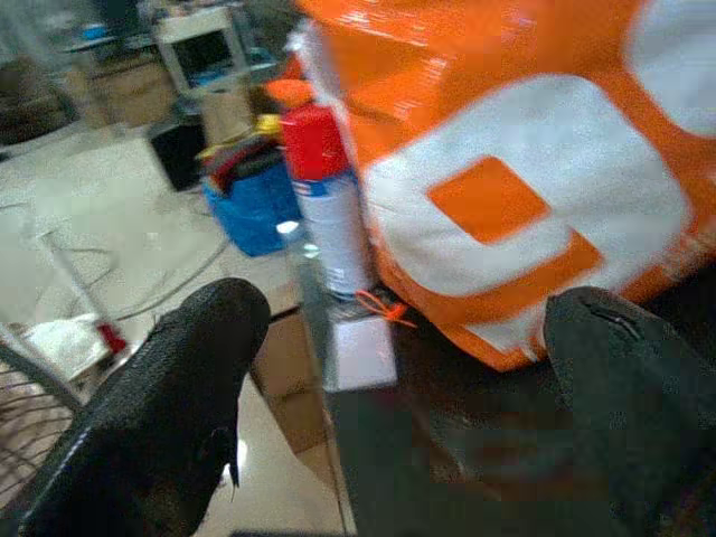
1. camera-to-point 389,414 minus camera-to-point 503,234?
6.8 cm
2. So how far away from us is point 693,86 in this picture?
25.8 cm
3. Find the distance between point 414,166 and the camera.
27.5 cm
